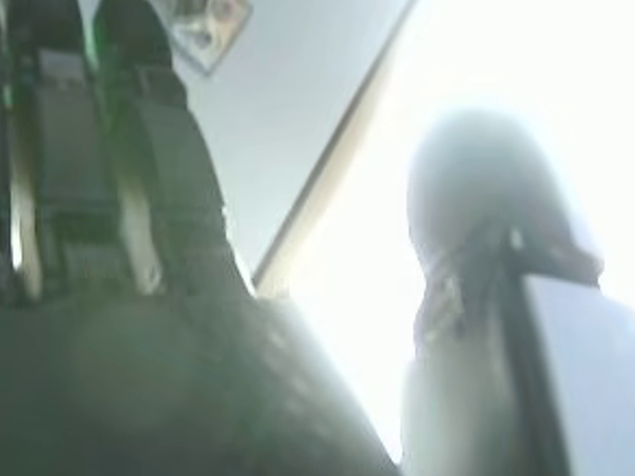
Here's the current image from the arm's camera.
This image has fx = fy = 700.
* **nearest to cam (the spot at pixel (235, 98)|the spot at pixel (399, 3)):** spot at pixel (235, 98)
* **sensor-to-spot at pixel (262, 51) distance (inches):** 9.7
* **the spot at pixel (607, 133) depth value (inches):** 24.7
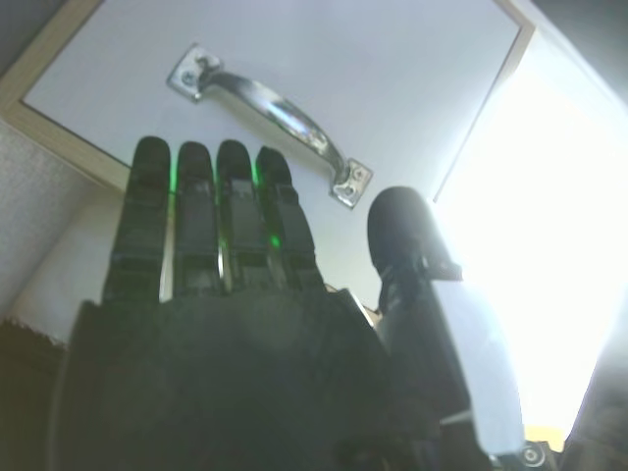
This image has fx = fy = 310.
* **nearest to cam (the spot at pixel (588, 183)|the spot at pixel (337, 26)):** spot at pixel (337, 26)
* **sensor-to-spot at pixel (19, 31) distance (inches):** 5.7
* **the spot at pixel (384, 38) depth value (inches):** 9.0
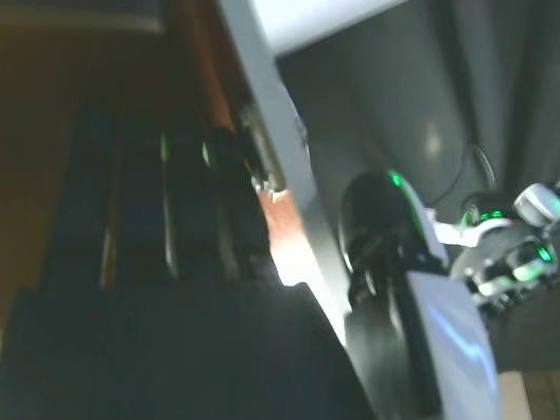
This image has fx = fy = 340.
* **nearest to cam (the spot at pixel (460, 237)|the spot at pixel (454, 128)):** spot at pixel (460, 237)
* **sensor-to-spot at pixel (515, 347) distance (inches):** 36.3
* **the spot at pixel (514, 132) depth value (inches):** 29.8
